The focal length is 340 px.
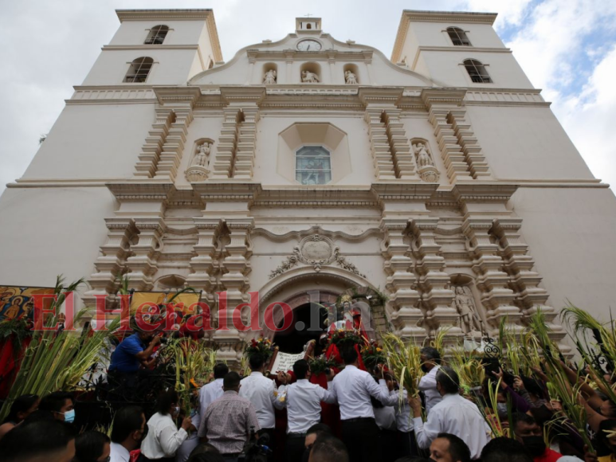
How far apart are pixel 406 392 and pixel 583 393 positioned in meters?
2.00

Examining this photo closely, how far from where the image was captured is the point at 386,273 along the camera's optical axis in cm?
1029

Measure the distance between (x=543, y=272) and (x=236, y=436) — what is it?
1059cm

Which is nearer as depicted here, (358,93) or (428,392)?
(428,392)

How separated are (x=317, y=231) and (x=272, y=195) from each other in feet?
6.55

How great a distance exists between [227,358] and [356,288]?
3.92 m

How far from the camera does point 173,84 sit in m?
15.1

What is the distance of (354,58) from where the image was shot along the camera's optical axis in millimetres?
16719

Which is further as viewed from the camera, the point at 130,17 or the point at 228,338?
the point at 130,17

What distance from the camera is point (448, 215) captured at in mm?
11523

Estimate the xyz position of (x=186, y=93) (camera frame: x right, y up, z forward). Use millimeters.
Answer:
(-5012, 5651, 14008)

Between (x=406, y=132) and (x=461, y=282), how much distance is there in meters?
6.51

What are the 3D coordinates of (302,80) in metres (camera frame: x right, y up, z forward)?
(-0.26, 7.00, 15.88)

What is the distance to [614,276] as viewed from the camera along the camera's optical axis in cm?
1048

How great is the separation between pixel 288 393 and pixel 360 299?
5.38 m

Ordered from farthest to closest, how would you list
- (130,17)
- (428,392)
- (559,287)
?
(130,17), (559,287), (428,392)

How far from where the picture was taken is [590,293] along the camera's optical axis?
10.2m

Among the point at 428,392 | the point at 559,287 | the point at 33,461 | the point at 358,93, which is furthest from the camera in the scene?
the point at 358,93

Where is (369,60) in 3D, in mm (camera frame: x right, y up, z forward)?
(2982, 8308, 16562)

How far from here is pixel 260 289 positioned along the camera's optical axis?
9852 millimetres

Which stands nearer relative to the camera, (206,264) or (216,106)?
(206,264)

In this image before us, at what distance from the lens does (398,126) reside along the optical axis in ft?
44.1

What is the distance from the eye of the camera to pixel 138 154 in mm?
12891
